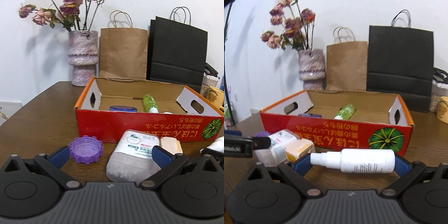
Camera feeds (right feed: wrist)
I want to know how far the red box near (334, 132) is from the camera. Answer in millimetres.
=> 221
How wide does the hand have to open to take the white spray bottle near (360, 160)? Answer in millimetres.
=> 26
